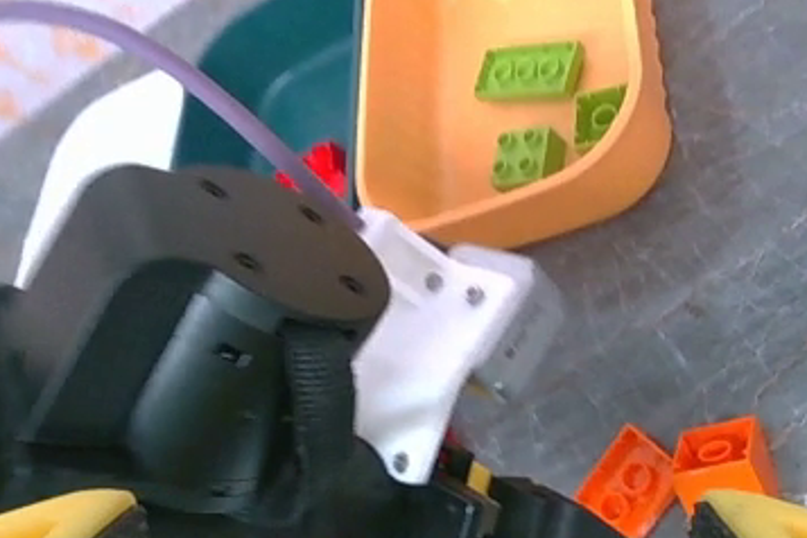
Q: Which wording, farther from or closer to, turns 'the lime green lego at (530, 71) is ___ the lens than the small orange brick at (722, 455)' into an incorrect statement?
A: closer to
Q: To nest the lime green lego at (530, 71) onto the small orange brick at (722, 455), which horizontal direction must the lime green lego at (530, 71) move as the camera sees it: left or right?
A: right
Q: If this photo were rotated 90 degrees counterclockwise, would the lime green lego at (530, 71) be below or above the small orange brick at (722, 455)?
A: below
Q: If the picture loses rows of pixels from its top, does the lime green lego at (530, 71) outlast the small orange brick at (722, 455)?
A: no
